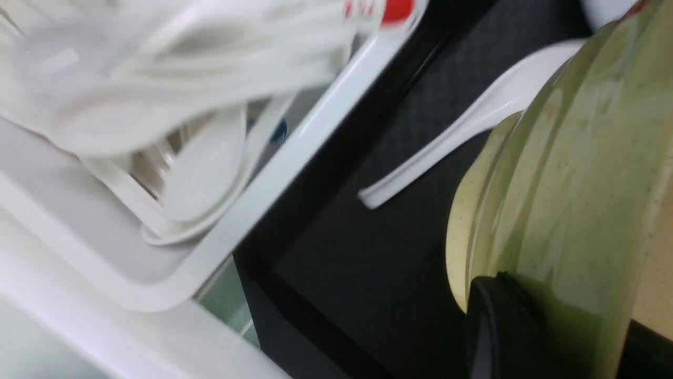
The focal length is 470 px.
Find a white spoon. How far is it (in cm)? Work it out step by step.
Pixel: (462, 131)
Edge pixels: (370, 209), (578, 39)
Apparent size = √((578 − 370)² + (209 − 39)²) = 269 px
Physical size ≈ 16.6 cm
Depth = focal length × physical size ÷ apparent size = 470 × 16.6 ÷ 269 = 29.0 cm
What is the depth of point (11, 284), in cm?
21.3
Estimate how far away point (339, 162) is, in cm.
30.7
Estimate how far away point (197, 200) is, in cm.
29.5
